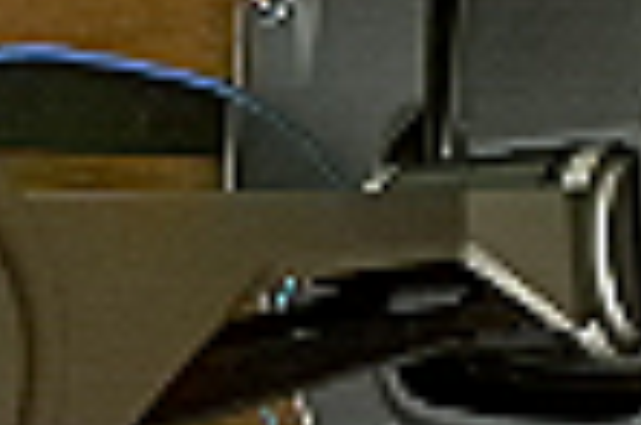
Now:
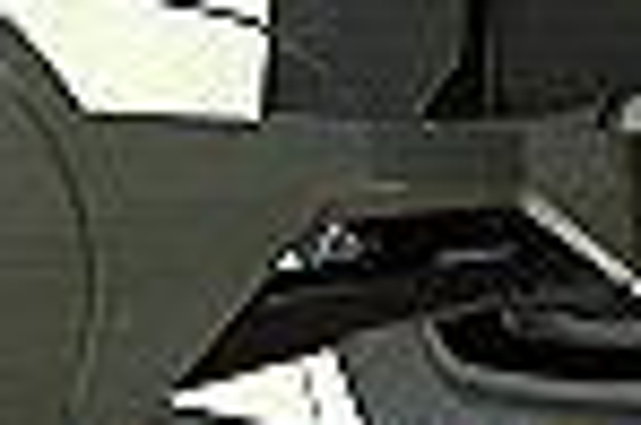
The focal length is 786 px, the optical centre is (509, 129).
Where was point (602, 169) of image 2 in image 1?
[542, 222]
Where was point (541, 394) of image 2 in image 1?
out of view
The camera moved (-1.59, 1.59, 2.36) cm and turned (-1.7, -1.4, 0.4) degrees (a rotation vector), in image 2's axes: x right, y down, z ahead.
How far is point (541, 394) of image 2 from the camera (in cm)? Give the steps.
Same point in image 1: out of view, so can't triangulate
Depth ≈ 46.7 cm
